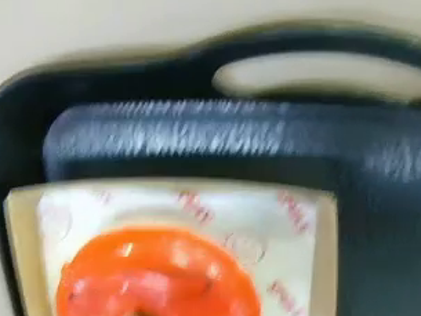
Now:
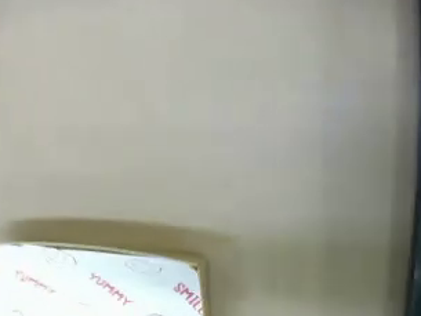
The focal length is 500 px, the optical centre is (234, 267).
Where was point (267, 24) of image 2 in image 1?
out of view
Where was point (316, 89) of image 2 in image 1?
out of view
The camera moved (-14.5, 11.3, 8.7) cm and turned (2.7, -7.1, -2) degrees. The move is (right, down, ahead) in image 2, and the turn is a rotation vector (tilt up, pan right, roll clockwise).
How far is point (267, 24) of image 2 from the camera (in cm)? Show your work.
Same point in image 1: out of view, so can't triangulate
Estimated depth ≈ 19.2 cm
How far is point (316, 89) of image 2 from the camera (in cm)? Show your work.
Same point in image 1: out of view, so can't triangulate
Estimated depth ≈ 19.7 cm
